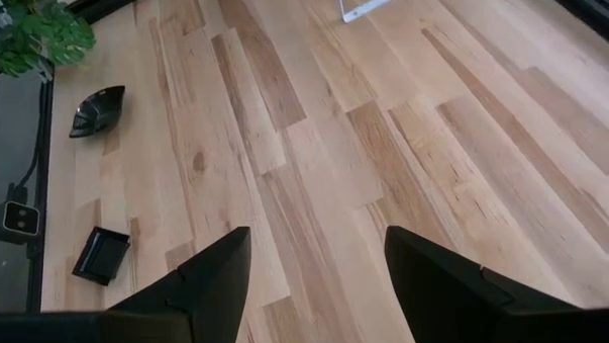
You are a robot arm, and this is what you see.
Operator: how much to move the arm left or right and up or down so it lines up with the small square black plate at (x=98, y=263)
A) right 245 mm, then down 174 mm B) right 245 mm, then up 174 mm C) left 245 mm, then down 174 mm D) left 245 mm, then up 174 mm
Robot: C)
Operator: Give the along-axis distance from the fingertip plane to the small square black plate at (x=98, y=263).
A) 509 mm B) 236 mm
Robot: B)
